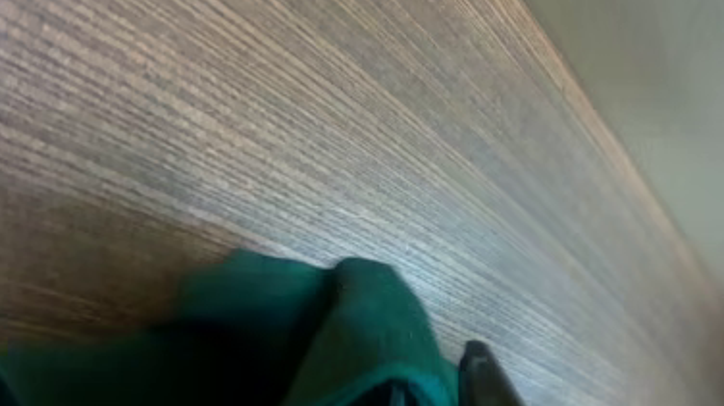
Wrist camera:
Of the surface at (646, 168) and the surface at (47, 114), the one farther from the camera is the surface at (646, 168).
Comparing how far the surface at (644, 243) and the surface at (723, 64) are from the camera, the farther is the surface at (644, 243).
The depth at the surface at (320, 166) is 23.0 centimetres.
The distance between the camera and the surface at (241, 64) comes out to 20.4 centimetres.
